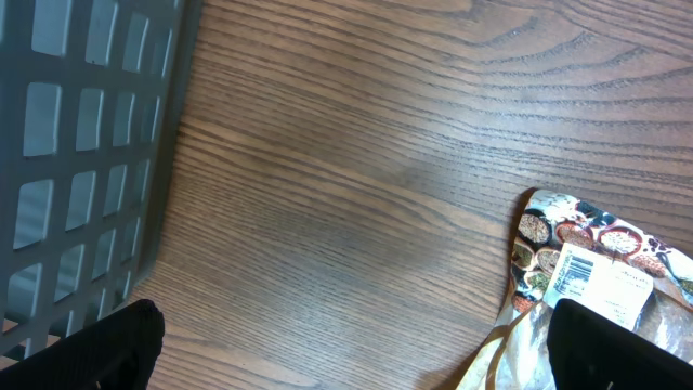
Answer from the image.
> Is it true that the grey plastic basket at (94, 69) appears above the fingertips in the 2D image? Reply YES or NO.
YES.
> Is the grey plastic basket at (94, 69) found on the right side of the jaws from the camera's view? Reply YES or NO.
NO
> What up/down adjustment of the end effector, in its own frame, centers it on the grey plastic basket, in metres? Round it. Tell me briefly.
Estimate: 0.06 meters up.
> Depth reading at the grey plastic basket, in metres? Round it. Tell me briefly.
Roughly 0.14 meters.
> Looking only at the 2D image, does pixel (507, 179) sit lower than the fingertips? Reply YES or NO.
NO.
